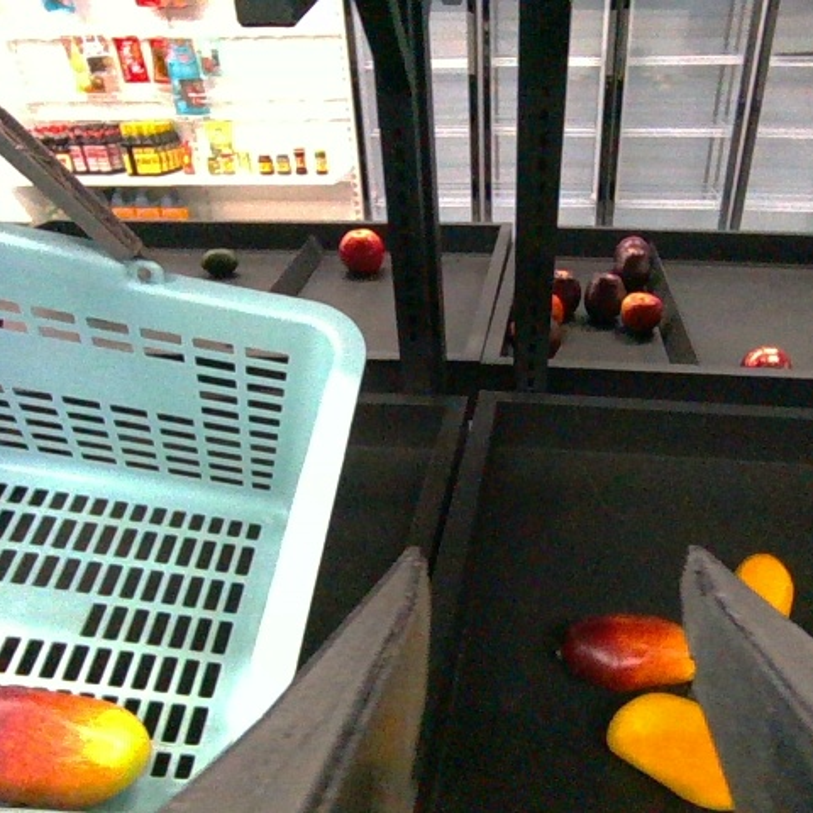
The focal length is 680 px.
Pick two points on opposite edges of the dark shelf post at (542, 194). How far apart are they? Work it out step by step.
Real size ≈ 4.5 cm
Edge pixels: (517, 193), (557, 196)
Size in the image = sqrt((557 - 517)^2 + (196 - 193)^2) = 40 px
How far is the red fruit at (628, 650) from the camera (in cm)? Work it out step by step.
Real size ≈ 6.3 cm
Edge pixels: (628, 613), (628, 690)
Size in the image = 690 - 613 = 77 px
Depth = focal length * real size / size in the image = 680 * 6.3 / 77 = 55.6 cm
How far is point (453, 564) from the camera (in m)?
0.641
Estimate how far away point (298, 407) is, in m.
0.422
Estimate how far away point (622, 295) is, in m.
1.171
